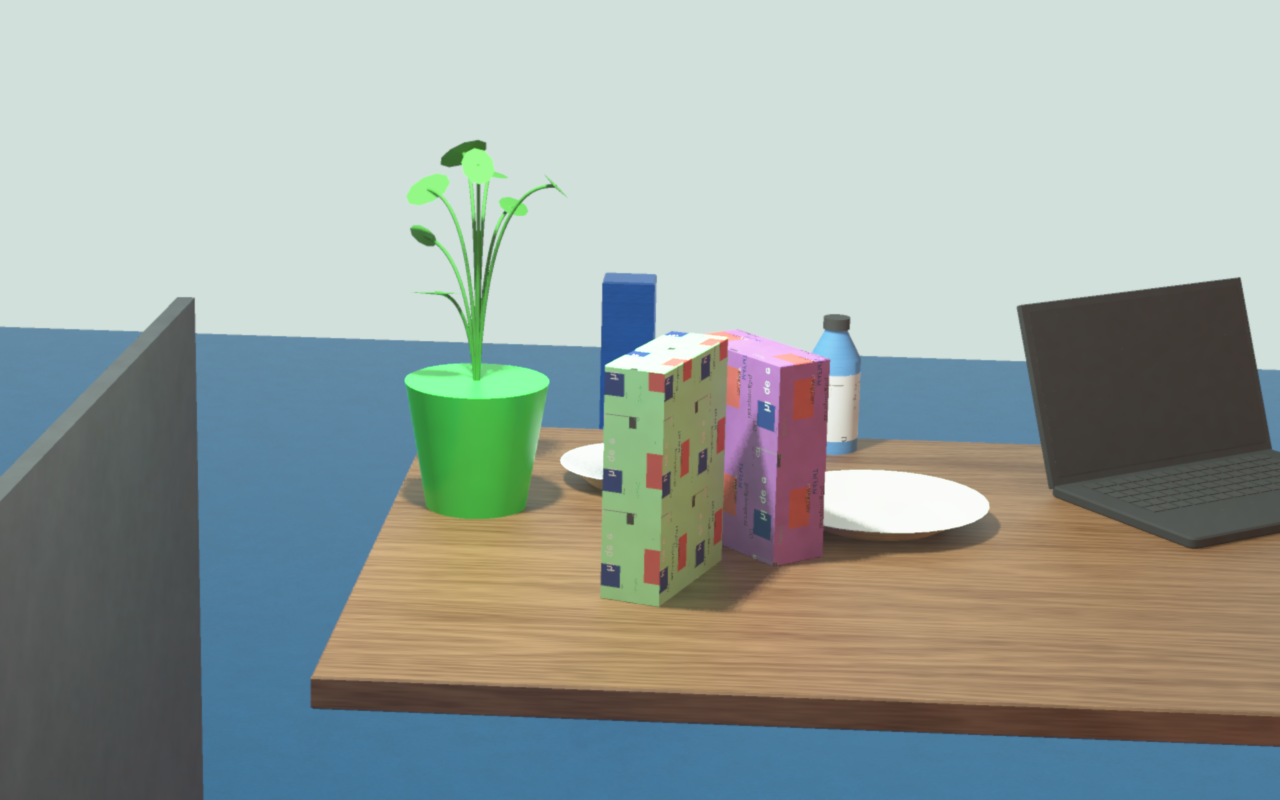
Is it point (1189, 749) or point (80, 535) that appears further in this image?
point (1189, 749)

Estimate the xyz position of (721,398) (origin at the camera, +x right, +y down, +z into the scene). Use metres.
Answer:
(0.078, -0.001, 2.659)

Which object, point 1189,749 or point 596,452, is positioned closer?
point 596,452

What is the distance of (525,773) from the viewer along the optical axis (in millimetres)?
4638

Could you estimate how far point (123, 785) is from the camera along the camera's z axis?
2.896m

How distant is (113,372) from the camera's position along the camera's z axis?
2829 mm

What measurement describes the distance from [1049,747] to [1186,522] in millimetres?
2035

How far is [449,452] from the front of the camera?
280.4 cm

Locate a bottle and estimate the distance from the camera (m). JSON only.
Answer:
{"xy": [841, 383], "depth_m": 3.077}

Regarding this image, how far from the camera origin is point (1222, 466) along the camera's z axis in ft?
9.985

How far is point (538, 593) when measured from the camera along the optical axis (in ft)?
8.542

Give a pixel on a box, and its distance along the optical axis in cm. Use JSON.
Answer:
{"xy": [774, 449], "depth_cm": 267.2}

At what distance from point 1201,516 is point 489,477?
0.731 meters

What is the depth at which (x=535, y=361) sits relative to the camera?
7443 mm

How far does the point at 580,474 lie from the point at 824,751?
1957 millimetres

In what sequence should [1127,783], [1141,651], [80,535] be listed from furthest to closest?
[1127,783] → [80,535] → [1141,651]

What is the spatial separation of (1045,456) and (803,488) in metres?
0.376

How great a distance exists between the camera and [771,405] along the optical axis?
2.667 meters

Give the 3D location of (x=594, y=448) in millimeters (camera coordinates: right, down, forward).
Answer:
(-49, 53, 3025)
